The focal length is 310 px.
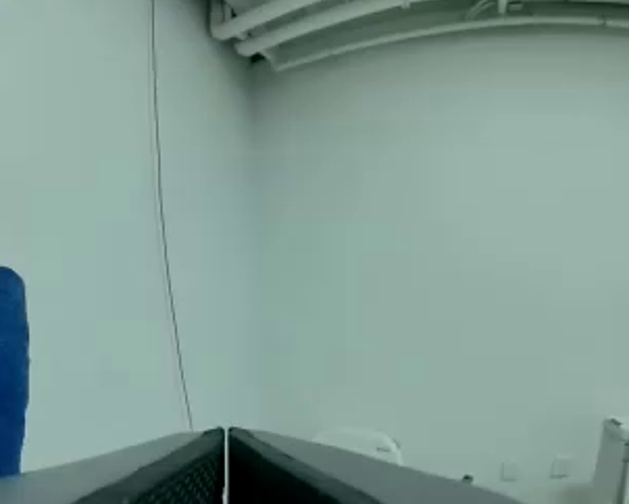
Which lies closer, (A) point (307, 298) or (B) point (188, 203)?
(B) point (188, 203)

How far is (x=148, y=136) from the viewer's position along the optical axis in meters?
1.007

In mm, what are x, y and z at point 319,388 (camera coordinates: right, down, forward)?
(48, 707, 1578)

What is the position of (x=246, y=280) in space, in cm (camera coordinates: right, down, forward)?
(-34.7, 14.5, 160.5)

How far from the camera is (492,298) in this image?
1.435 metres

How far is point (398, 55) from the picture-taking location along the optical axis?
170.1 centimetres

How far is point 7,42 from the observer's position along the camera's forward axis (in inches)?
19.27

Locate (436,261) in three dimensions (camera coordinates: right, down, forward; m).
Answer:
(0.584, 0.039, 1.532)

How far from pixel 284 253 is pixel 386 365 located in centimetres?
79.1

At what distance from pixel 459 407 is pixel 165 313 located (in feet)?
4.519

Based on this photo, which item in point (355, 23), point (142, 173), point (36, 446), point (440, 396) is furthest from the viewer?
point (355, 23)

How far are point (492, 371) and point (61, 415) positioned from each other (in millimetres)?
1680

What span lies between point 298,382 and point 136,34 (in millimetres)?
1782

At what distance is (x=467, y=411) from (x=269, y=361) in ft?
3.386

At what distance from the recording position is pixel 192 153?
125.5 cm

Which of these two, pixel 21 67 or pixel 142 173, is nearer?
pixel 21 67

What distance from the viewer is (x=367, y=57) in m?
1.752

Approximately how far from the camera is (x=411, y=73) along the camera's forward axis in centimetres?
166.7

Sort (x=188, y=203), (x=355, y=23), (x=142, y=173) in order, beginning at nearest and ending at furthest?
(x=142, y=173) < (x=188, y=203) < (x=355, y=23)

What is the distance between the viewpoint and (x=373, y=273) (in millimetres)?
1602

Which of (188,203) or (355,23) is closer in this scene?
(188,203)

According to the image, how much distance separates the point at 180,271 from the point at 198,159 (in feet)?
1.722

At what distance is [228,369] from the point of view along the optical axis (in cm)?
134.5
